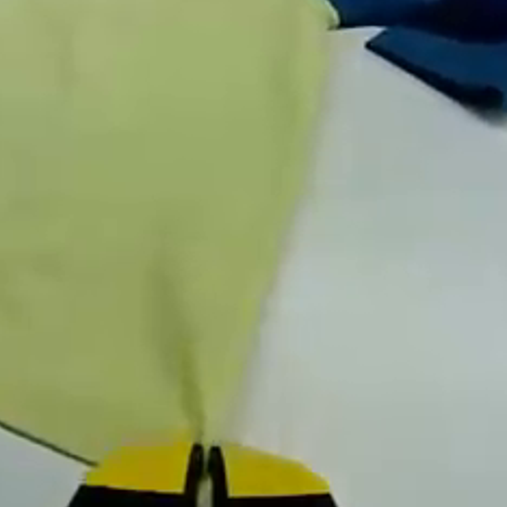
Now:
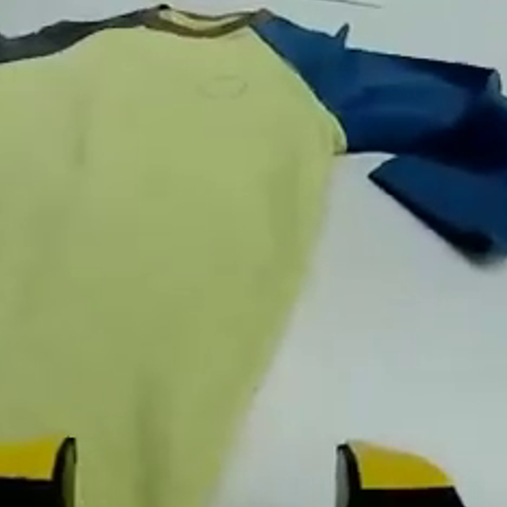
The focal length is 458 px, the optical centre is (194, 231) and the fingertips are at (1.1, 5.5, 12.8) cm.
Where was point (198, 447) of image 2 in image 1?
[228, 320]
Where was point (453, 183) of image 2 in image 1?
[451, 50]
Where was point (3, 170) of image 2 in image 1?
out of view
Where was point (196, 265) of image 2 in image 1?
[198, 142]
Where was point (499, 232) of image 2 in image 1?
[506, 89]
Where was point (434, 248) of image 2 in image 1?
[441, 106]
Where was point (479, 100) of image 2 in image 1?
out of view
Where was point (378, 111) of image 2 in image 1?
out of view
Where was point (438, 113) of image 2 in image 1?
out of view
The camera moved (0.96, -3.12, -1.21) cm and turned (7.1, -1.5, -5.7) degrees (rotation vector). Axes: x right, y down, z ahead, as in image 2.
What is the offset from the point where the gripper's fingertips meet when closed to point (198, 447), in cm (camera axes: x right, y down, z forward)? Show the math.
In image 1: (228, 320)
Lens distortion: too large to triangulate
Depth ≈ 15.4 cm
Right of the camera ≈ 0.1 cm
Down from the camera ≈ 7.9 cm
Offset = (right, down, depth) - fingertips = (0.1, 7.9, 15.4) - (1.1, 5.5, 12.8) = (-1.0, 2.4, 2.6) cm
Between the fingers? no
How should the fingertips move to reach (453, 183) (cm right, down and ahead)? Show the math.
In image 1: (451, 50)
Lens distortion: too large to triangulate
Depth ≈ 22.6 cm
Right of the camera ≈ 14.4 cm
Down from the camera ≈ -2.7 cm
Offset = (right, down, depth) - fingertips = (14.4, -2.7, 22.6) - (1.1, 5.5, 12.8) = (13.3, -8.2, 9.8) cm
Between the fingers? no
